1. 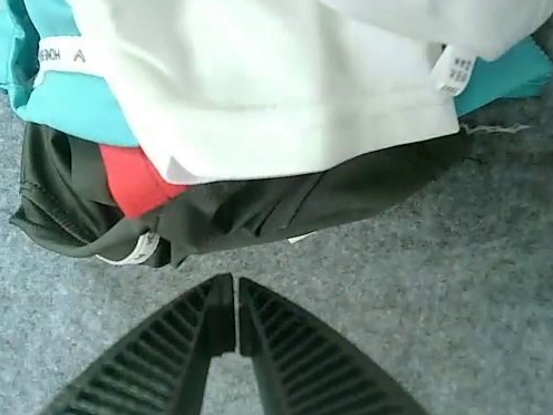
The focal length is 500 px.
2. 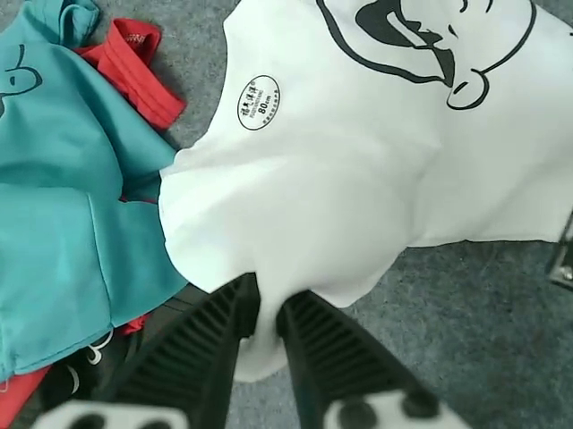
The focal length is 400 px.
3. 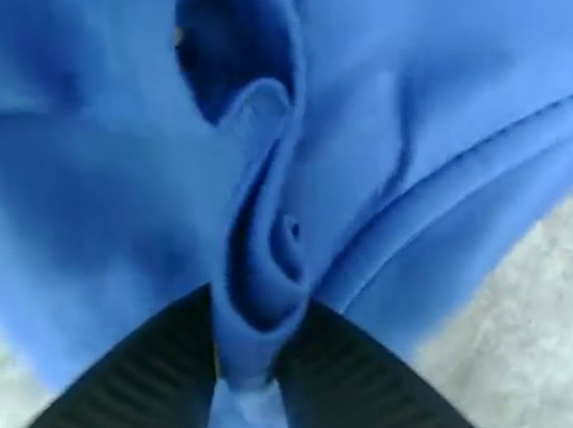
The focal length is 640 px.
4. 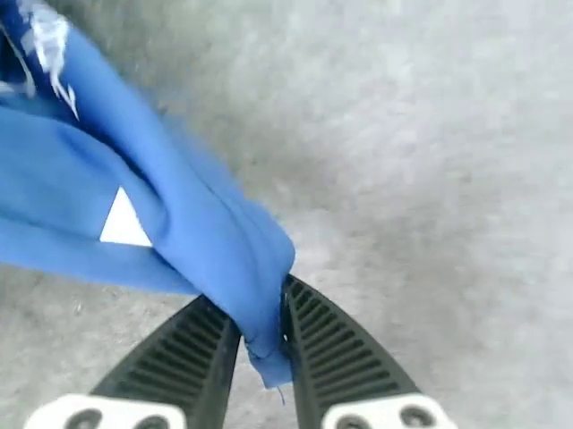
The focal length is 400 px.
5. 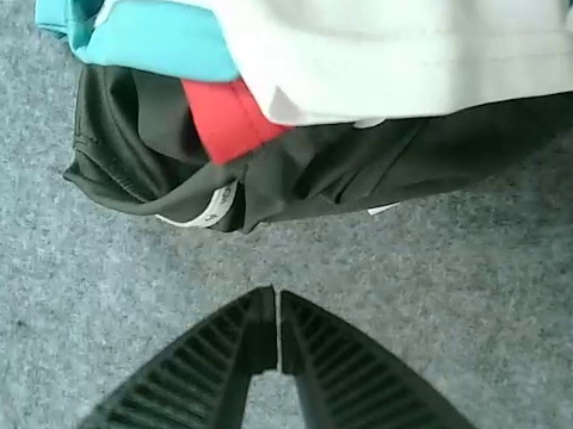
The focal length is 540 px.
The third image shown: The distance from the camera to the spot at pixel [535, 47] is 11.9 centimetres.
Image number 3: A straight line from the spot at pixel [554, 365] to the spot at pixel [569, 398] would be 1.3 centimetres long.
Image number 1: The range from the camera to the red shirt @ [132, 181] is 12.7 centimetres.
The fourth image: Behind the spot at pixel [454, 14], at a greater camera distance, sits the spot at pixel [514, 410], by 6.8 centimetres.
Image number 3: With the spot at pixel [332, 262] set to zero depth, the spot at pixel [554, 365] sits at 3.0 centimetres.
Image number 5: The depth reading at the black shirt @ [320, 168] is 19.6 centimetres.
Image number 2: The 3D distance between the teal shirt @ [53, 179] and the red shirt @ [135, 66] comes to 8.6 centimetres.
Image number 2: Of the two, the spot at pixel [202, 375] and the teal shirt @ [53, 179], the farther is the teal shirt @ [53, 179].
